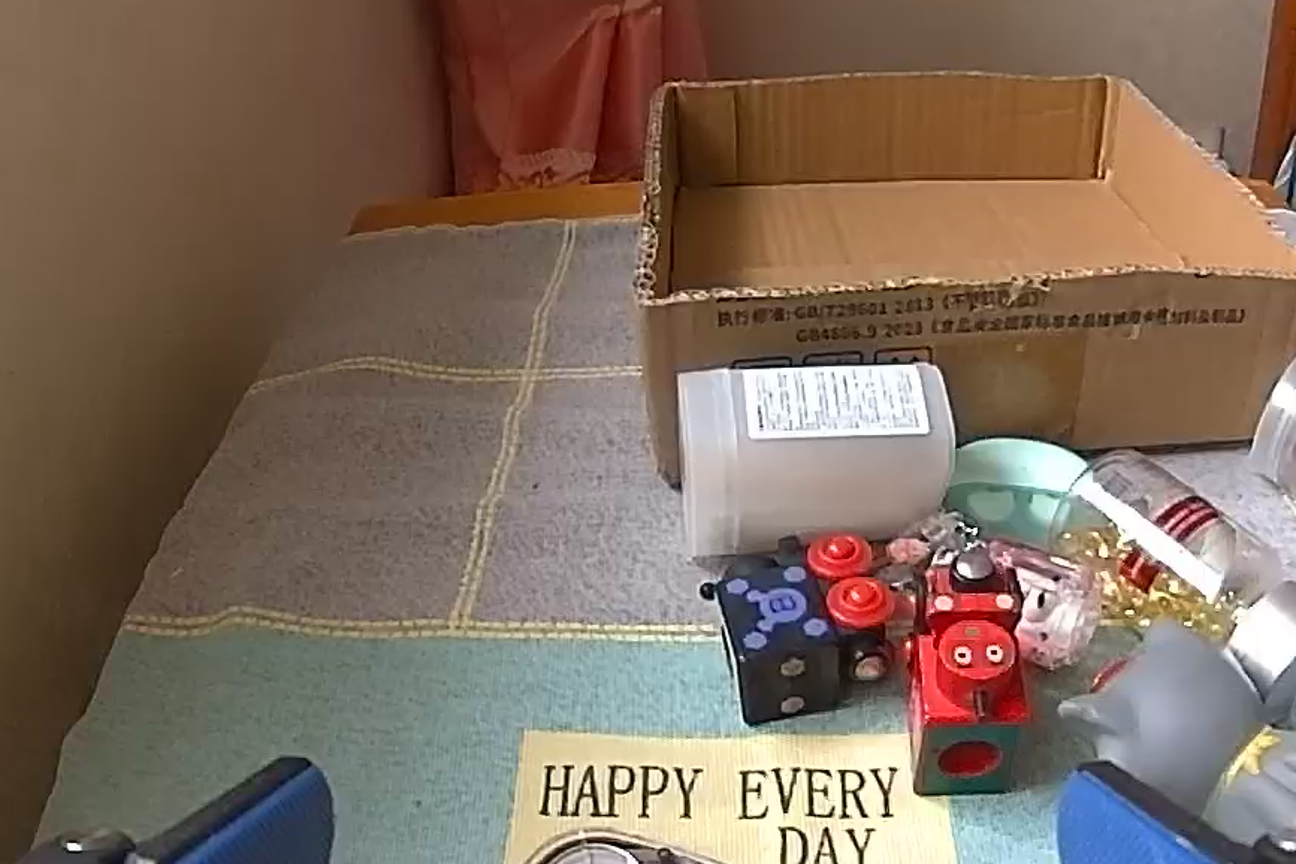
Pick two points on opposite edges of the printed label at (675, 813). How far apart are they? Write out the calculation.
Actual size: about 12.1 cm
Endpoints: (512, 813), (950, 815)
Size in the image = sqrt((950 - 512)^2 + (815 - 813)^2) = 438 px
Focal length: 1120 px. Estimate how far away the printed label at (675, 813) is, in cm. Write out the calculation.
Distance from the camera = focal length * actual size / size in the image = 1120 * 12.1 / 438 = 30.9 cm
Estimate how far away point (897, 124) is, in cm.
56.3
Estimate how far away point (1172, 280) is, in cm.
35.4
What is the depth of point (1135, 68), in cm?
121.9
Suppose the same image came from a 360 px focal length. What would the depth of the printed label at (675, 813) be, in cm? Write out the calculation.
Distance from the camera = focal length * actual size / size in the image = 360 * 12.1 / 438 = 9.9 cm
